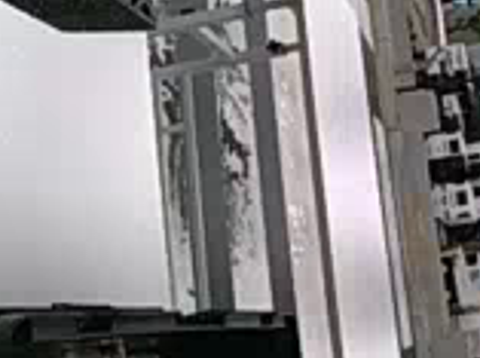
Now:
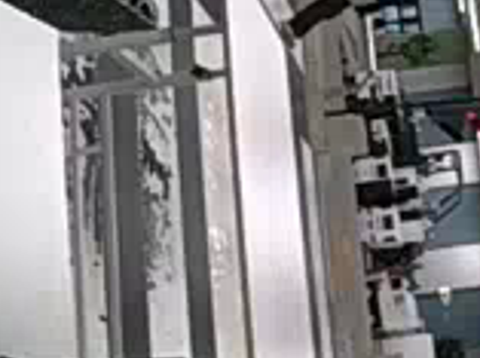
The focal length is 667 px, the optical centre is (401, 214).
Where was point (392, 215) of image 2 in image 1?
[466, 191]
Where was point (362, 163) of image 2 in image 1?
[434, 139]
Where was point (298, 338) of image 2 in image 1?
[379, 312]
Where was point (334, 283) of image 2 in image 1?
[410, 259]
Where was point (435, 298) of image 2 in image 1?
out of view
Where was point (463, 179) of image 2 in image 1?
out of view
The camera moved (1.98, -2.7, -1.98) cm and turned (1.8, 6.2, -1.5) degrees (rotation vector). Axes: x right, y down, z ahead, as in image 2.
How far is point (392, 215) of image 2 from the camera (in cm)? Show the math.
In image 1: (466, 191)
Lens distortion: small
With the camera's turn undone = (466, 191) rotated by (-1.8, -6.2, 1.5) degrees = (394, 213)
Disparity in x = 394 − 392 = 2 px, too small to triangulate
Depth by eye ≈ 963.5 cm
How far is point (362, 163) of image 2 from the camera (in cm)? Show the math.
In image 1: (434, 139)
Lens distortion: small
With the camera's turn undone = (434, 139) rotated by (-1.8, -6.2, 1.5) degrees = (363, 160)
Disparity in y = 160 − 163 = -3 px, too small to triangulate
Depth by eye ≈ 937.9 cm
